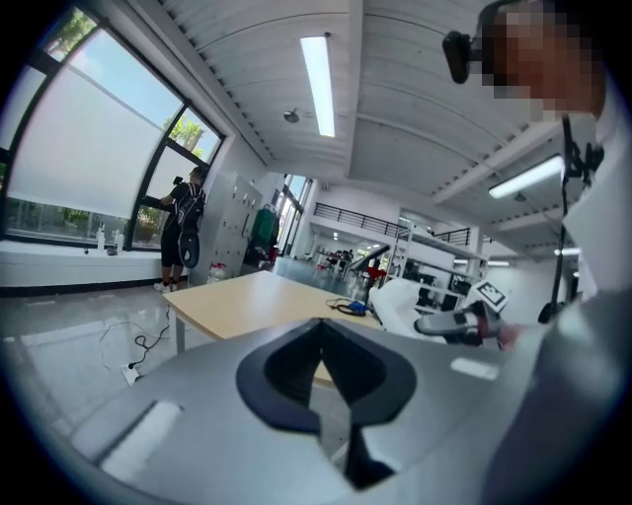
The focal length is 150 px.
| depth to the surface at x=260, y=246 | 346 cm. |
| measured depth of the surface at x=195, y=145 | 161 cm. |
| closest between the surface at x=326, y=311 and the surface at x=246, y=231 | The surface at x=326, y=311. |
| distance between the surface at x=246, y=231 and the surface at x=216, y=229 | 68 cm. |
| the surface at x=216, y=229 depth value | 185 cm. |
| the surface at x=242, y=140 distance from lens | 216 cm. |
